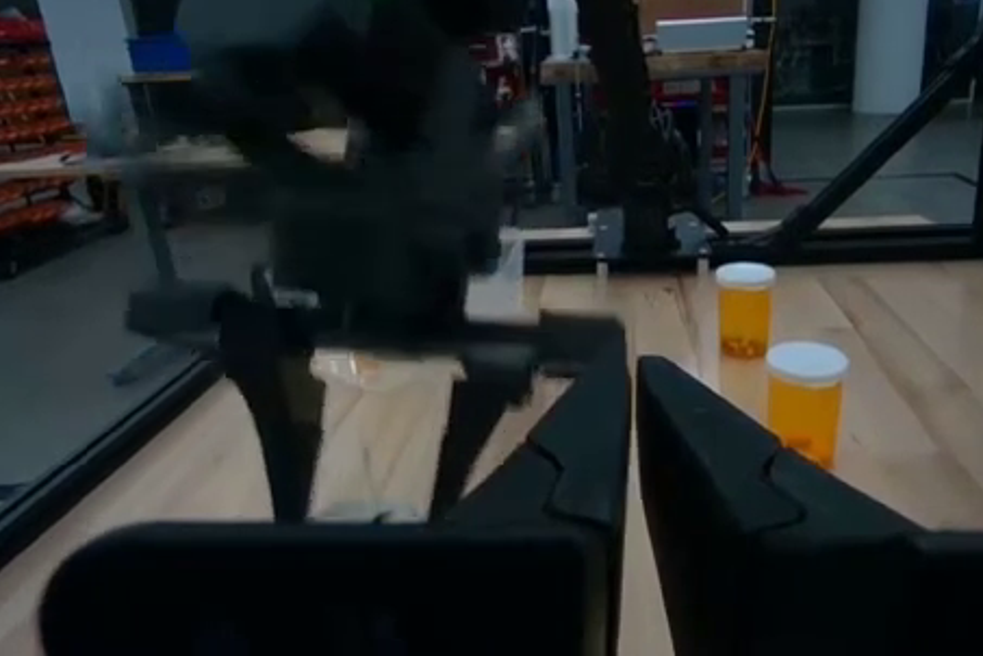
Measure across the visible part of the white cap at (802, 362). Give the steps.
Real span ≈ 4.5 cm
Edge pixels: (766, 358), (848, 369)
Apparent span = √((848 − 766)² + (369 − 358)²) = 83 px
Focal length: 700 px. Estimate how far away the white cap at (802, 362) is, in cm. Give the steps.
Distance from the camera = focal length × real span ÷ apparent span = 700 × 4.5 ÷ 83 = 38.0 cm
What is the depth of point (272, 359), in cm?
25.5
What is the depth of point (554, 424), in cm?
8.0
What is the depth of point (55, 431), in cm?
228.8
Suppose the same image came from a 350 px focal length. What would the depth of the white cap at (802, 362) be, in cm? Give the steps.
Distance from the camera = focal length × real span ÷ apparent span = 350 × 4.5 ÷ 83 = 19.0 cm
